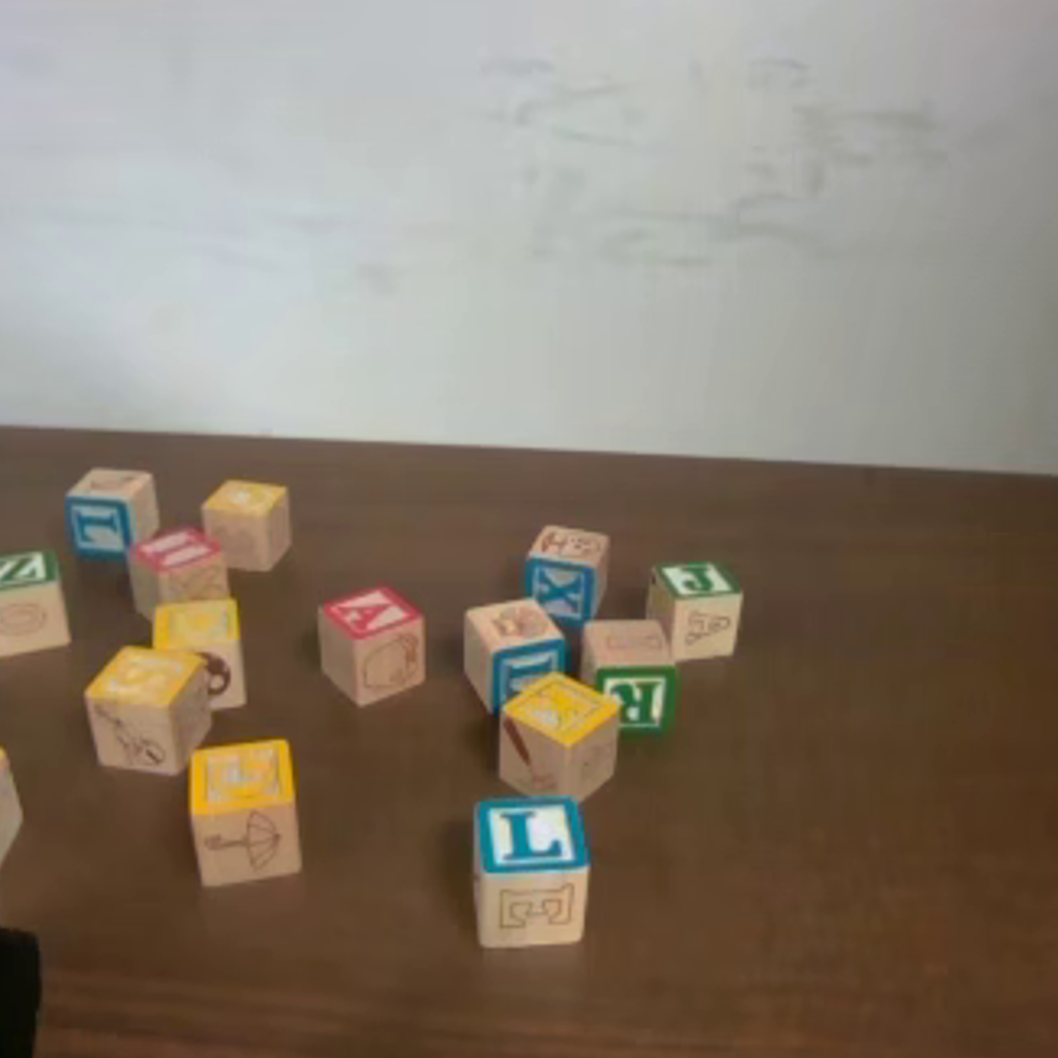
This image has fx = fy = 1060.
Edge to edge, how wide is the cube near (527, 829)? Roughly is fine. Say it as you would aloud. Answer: thirty-two millimetres
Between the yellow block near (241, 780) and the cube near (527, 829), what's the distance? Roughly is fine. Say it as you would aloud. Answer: ninety millimetres
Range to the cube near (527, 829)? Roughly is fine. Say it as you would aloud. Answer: three hundred ten millimetres
